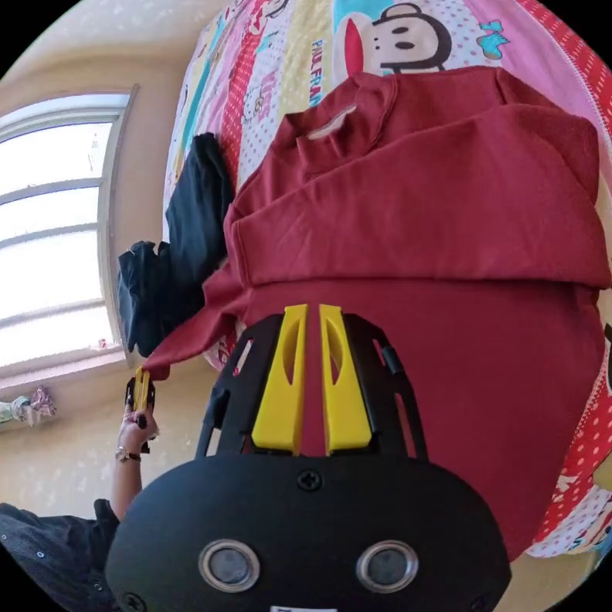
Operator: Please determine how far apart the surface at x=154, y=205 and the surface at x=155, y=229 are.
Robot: About 14 cm
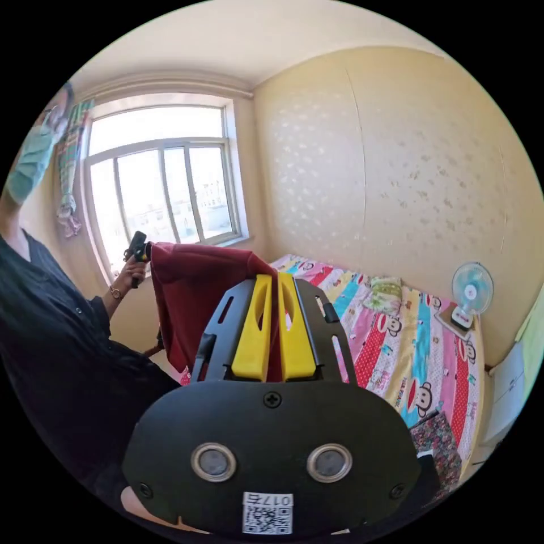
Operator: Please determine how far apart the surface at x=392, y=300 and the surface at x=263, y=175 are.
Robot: About 185 cm
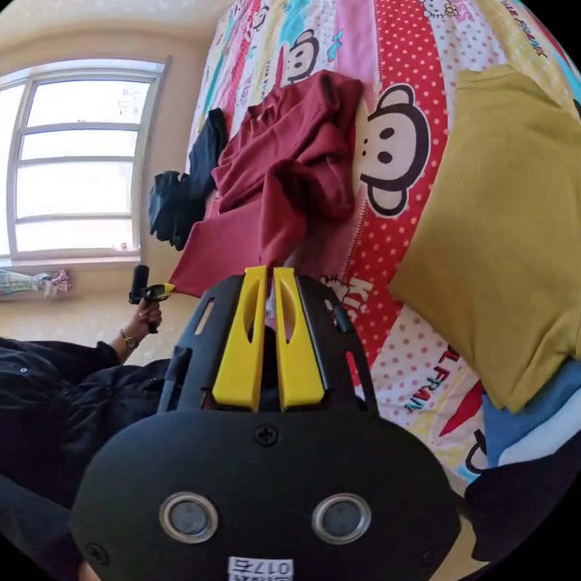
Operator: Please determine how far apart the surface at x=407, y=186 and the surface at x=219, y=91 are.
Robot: About 91 cm
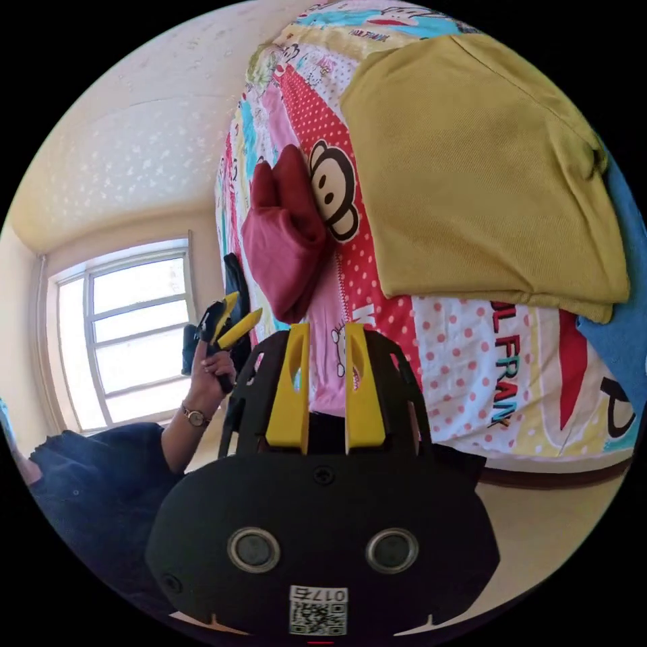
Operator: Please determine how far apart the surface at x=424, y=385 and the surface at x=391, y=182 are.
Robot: About 19 cm
